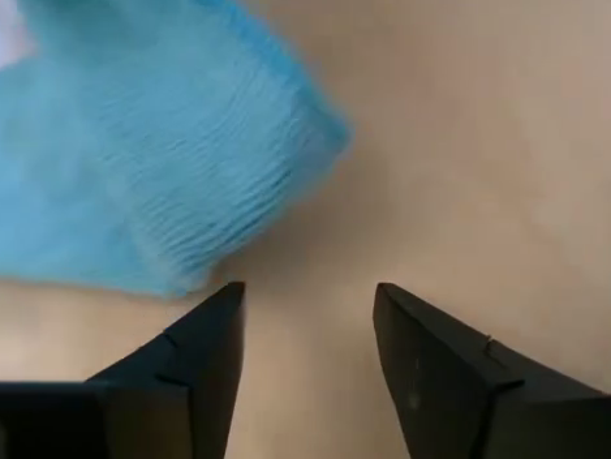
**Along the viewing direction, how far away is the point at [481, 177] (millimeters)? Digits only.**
116

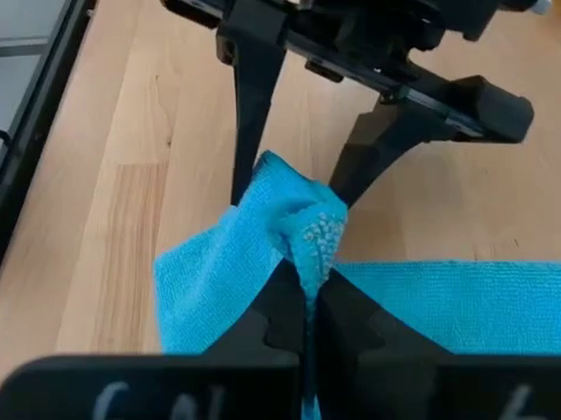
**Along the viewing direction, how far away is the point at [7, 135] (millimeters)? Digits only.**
269

